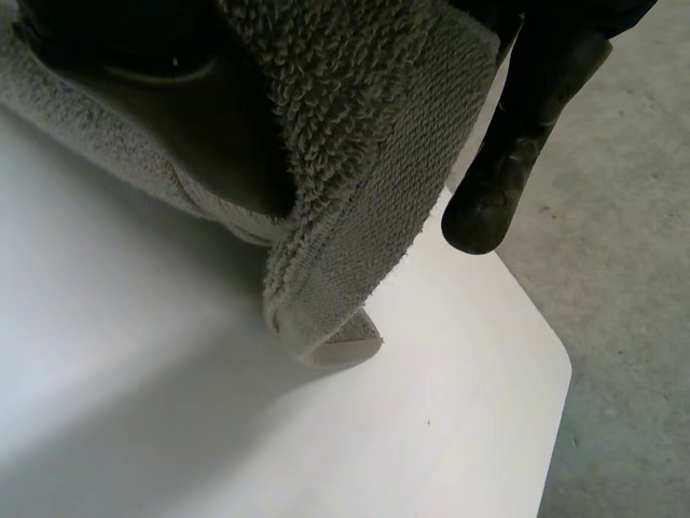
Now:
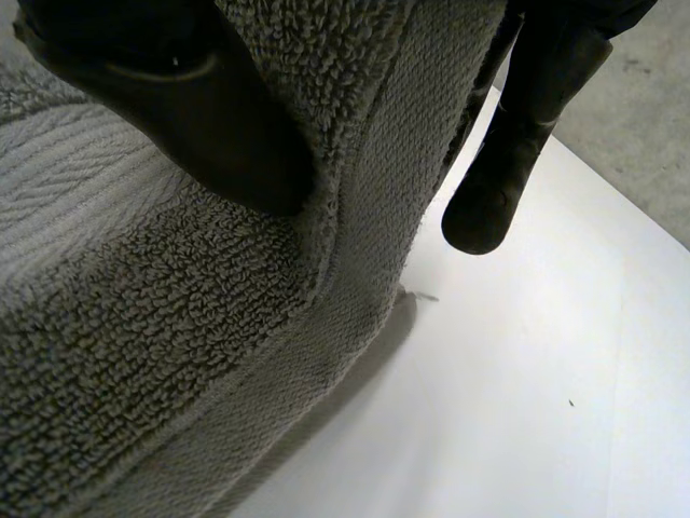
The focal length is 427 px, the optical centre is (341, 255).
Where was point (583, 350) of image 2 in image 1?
[449, 395]
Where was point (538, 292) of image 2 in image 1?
[431, 355]
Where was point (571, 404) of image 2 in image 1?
[428, 423]
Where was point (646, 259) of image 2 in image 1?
[523, 346]
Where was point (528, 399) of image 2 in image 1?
[403, 413]
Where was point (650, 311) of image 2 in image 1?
[509, 381]
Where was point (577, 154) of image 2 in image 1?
[502, 259]
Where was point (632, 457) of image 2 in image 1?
[455, 458]
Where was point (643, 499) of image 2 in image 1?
[452, 479]
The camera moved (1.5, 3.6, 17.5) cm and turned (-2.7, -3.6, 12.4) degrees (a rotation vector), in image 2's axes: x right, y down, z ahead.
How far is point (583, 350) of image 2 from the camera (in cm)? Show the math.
Same point in image 1: (449, 395)
Lens distortion: small
Without the rotation = (449, 395) rotated by (2.7, 3.6, -12.4) degrees = (502, 346)
Parallax in x = 502 - 583 = -81 px
Pixels from centre = 502 - 341 = 161 px
Depth = (focal length * move right - pixels from centre * move ahead) / parallax = (427 * 1.5 - 161 * 17.5) / (-81) = (640.5 - 2817.5) / (-81) = -2177 / (-81) = 26.9 cm
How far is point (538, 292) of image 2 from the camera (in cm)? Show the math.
Same point in image 1: (431, 355)
Lens distortion: small
Without the rotation = (431, 355) rotated by (2.7, 3.6, -12.4) degrees = (476, 311)
Parallax in x = 476 - 538 = -62 px
Pixels from centre = 476 - 341 = 135 px
Depth = (focal length * move right - pixels from centre * move ahead) / parallax = (427 * 1.5 - 135 * 17.5) / (-62) = (640.5 - 2362.5) / (-62) = -1722 / (-62) = 27.8 cm
